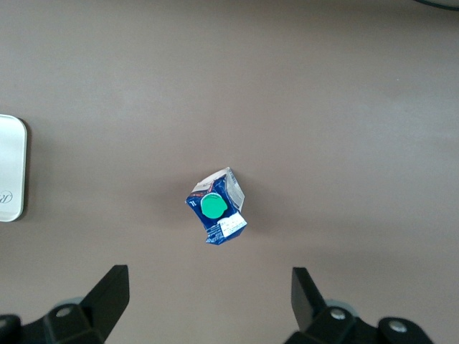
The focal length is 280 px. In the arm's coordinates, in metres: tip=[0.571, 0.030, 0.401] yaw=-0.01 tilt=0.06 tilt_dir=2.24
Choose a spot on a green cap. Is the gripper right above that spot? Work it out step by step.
Green cap: pixel (214, 206)
Spot straight below the gripper: (227, 206)
Offset right in the image ≈ -0.018 m
Offset up in the image ≈ 0.001 m
Image right, in the arm's axes = (cos(yaw), sin(yaw)) = (cos(-0.01), sin(-0.01)) = (1.000, -0.010)
Image up, in the arm's axes = (-sin(yaw), cos(yaw)) = (0.010, 1.000)
Move = offset right × image right + offset up × image up = -0.018 × (1.000, -0.010) + 0.001 × (0.010, 1.000) = (-0.018, 0.001) m
Target = tip + move = (0.571, 0.030) + (-0.018, 0.001) = (0.553, 0.031) m
Distance to move = √((-0.018)² + 0.001²) = 0.018 m
Lined up (within 0.02 m)? 0.018 < 0.02, so yes
